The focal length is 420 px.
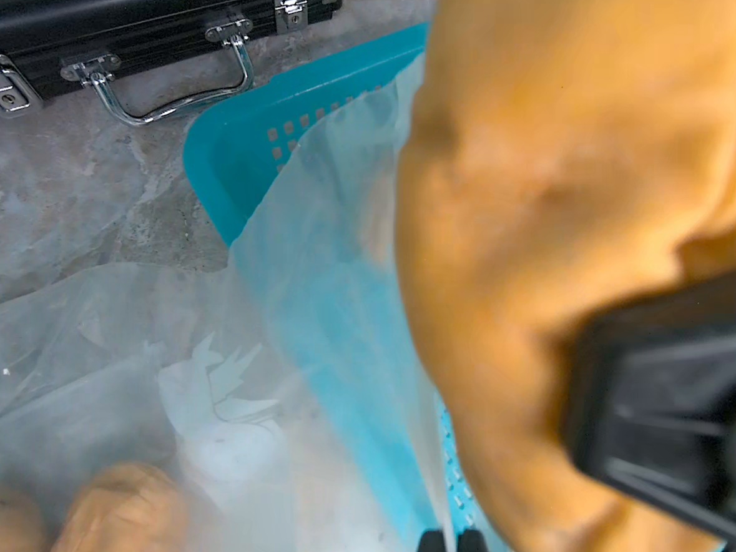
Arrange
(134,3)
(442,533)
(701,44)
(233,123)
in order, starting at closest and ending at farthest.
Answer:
(701,44)
(442,533)
(233,123)
(134,3)

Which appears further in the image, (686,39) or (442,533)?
(442,533)

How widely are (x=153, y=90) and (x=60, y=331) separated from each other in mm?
181

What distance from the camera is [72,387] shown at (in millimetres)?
303

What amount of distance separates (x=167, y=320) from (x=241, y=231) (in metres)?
0.117

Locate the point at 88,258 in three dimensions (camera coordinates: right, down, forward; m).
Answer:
(-0.183, -0.009, 0.326)

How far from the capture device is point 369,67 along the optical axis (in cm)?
27.5

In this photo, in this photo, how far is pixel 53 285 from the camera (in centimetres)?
31.9

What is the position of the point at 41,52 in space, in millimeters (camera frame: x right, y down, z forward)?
(-201, -131, 321)

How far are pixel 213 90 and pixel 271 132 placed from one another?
0.124m

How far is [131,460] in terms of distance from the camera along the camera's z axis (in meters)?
0.292

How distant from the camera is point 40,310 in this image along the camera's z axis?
0.314m

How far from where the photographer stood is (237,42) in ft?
1.212

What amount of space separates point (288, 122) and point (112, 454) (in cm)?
22.4

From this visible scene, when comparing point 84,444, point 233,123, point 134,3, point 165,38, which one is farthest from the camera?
point 165,38

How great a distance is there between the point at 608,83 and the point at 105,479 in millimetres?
325

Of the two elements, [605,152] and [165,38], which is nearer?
[605,152]

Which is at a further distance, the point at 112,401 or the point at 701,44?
the point at 112,401

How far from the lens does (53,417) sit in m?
0.297

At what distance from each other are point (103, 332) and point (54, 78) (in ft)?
0.540

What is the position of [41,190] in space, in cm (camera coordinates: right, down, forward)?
(-21.5, -5.3, 33.6)

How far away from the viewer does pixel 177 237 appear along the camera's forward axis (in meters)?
0.336

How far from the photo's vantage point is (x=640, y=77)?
1.72 inches
